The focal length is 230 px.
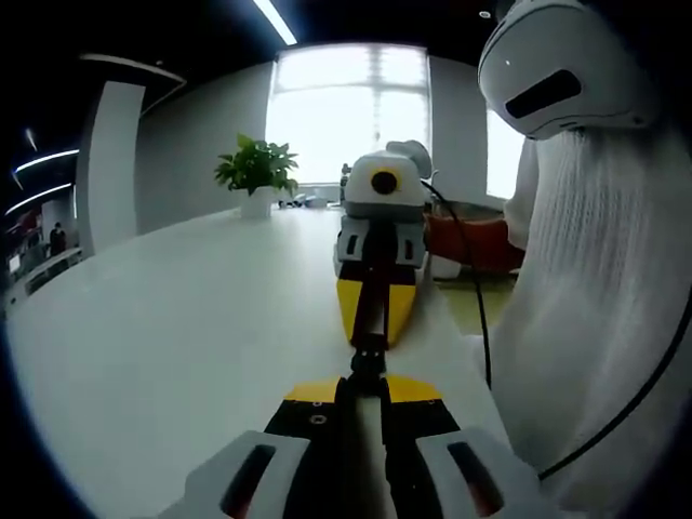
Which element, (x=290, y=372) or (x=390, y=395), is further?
(x=290, y=372)

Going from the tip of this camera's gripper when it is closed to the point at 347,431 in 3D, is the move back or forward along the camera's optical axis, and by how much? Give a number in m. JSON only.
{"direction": "back", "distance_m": 0.028}

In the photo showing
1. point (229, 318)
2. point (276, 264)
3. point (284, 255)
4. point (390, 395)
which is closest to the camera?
point (390, 395)

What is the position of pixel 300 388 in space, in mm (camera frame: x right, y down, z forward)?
(-26, 54, 93)

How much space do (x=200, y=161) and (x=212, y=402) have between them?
9.978 feet

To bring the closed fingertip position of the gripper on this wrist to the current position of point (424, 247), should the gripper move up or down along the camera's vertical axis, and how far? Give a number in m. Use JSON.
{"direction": "up", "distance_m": 0.074}

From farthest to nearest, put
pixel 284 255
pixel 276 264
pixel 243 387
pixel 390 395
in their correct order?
1. pixel 284 255
2. pixel 276 264
3. pixel 243 387
4. pixel 390 395

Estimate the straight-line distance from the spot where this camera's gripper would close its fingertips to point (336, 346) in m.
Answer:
0.042

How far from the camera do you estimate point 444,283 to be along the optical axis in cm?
209.4

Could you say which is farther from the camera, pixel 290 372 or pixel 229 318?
pixel 229 318

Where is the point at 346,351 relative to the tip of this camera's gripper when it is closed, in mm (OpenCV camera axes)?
(-4, 8, 35)

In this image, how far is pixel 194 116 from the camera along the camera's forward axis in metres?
1.851

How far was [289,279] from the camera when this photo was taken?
0.919 ft

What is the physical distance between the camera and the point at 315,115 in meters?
1.980

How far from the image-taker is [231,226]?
2.260ft

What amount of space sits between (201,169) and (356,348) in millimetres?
3015

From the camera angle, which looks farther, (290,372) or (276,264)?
(276,264)

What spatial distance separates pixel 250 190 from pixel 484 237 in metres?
0.782

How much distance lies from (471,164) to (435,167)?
41.1cm

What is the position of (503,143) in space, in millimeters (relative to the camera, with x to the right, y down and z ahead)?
(1596, -1390, 1807)

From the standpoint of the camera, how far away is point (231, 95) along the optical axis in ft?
5.905

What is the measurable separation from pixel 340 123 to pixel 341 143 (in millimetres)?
224

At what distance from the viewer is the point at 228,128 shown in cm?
195.6

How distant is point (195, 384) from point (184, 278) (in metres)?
0.230

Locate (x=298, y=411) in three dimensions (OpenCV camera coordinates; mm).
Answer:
(-22, 54, 74)

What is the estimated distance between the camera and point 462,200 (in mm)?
2055

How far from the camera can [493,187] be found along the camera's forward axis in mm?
1978
